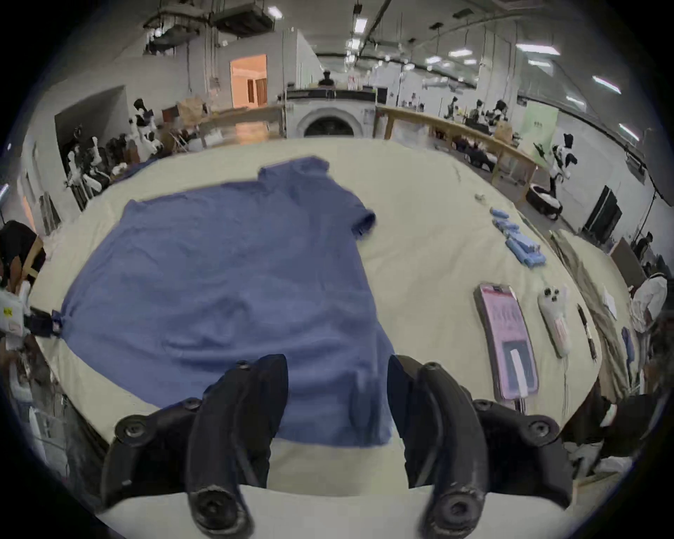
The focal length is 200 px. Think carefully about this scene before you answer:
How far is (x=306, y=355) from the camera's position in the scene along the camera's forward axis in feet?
0.542

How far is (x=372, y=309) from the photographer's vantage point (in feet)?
0.643

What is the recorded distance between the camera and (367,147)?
0.657 m

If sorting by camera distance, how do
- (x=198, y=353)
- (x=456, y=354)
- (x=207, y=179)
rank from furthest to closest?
(x=207, y=179)
(x=456, y=354)
(x=198, y=353)

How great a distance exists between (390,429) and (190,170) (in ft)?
2.823

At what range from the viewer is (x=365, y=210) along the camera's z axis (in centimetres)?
29.4

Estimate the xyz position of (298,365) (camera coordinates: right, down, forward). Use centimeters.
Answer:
(-3.4, 8.4, 16.0)

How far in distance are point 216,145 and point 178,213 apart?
1.701m

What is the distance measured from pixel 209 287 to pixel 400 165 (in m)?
0.588

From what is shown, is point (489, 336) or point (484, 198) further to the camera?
point (484, 198)

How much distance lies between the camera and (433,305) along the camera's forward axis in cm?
21.9

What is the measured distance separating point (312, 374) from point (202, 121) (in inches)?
70.46

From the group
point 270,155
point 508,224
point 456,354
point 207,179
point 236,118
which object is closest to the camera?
point 456,354

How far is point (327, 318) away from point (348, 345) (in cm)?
3.4

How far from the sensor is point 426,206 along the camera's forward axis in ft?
1.237

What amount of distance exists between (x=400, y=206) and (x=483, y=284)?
0.210m

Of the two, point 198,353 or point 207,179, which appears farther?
point 207,179

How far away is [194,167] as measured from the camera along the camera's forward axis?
55.3cm

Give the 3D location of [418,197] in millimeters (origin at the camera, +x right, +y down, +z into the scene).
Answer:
(179, -159, 399)

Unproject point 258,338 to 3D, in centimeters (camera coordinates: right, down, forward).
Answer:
(-7.4, 6.5, 17.2)

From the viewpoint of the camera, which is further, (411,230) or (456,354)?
(411,230)

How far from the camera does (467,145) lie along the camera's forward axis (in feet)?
10.332

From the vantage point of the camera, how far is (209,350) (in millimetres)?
160
